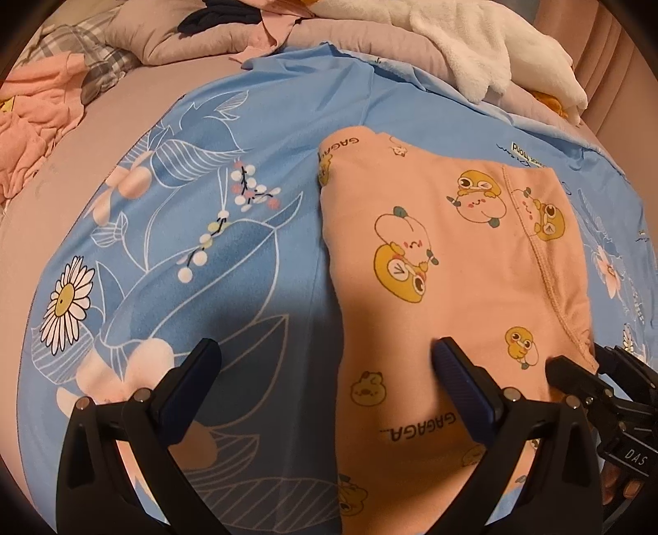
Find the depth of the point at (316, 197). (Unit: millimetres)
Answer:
158
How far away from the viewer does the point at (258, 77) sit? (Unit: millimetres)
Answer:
237
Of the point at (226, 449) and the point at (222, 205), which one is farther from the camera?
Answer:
point at (222, 205)
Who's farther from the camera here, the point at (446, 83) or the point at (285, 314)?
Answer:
point at (446, 83)
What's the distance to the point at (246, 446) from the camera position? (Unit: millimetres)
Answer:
89
